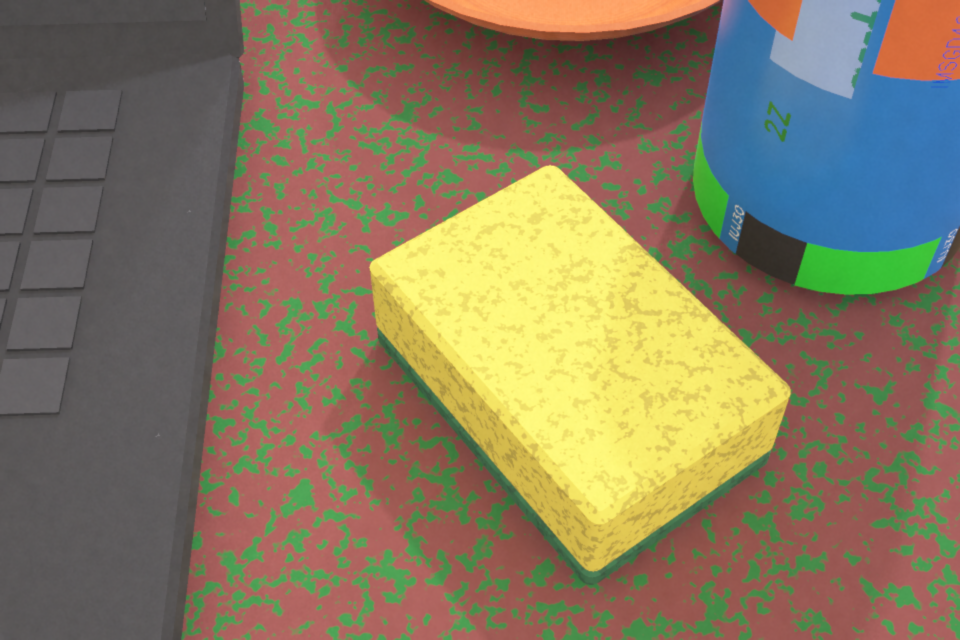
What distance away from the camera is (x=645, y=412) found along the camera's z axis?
0.281m

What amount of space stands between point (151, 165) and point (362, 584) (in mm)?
137

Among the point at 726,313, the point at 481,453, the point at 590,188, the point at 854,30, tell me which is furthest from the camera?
the point at 590,188

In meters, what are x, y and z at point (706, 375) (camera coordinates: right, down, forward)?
(0.051, 0.012, 0.287)

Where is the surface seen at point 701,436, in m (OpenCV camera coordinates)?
(0.048, 0.025, 0.277)

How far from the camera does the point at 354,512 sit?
303 millimetres

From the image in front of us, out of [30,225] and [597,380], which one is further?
[30,225]

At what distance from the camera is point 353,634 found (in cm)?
28.4

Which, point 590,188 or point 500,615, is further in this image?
point 590,188

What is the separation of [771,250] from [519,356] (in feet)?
0.268

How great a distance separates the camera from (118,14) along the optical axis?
0.377 meters

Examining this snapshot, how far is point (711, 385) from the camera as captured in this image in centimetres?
28.5

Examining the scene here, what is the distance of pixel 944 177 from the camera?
30.1 cm

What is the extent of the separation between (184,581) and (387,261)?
0.087 metres

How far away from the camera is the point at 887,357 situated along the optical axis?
1.078 ft

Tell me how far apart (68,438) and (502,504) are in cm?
10.3

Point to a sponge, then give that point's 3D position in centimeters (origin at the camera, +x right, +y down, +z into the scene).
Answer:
[576, 369], at (2.2, 1.1, 28.8)

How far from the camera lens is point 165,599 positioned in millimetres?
277
